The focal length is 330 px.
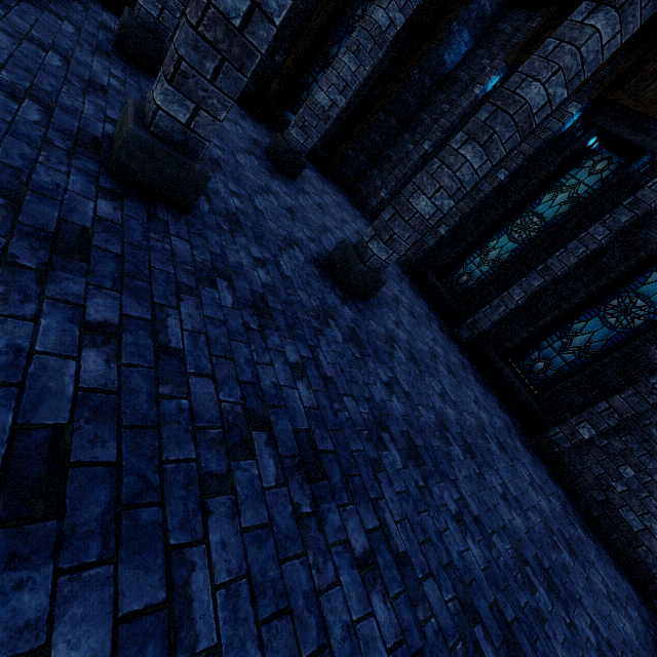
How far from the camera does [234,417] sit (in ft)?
6.87

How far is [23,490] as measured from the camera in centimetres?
122

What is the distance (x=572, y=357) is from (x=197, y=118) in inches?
322

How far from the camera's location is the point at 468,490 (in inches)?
143

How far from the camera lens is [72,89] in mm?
3377

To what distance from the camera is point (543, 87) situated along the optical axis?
3.71 meters

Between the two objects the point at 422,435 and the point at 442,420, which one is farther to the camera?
the point at 442,420

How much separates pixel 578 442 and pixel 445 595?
5776 mm

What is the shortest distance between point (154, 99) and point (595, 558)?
318 inches

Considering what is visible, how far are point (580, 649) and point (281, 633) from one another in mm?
3470

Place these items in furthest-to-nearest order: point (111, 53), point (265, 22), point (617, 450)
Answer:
point (617, 450)
point (111, 53)
point (265, 22)

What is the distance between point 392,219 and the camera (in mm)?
4664

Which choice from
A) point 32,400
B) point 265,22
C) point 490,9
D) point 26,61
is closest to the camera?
point 32,400

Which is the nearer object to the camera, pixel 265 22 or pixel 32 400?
pixel 32 400

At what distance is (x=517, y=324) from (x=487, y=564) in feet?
20.4

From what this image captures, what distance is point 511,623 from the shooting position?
2.65m

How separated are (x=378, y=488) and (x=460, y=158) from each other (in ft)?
13.0

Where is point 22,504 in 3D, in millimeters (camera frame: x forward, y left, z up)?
(1190, 1110, -638)

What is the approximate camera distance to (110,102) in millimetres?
3791

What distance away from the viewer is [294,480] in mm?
2090

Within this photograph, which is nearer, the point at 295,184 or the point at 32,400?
the point at 32,400

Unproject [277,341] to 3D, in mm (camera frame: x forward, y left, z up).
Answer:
(2973, 460, -116)

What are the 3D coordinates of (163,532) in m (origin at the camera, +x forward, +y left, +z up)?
(1.43, 0.72, -0.89)
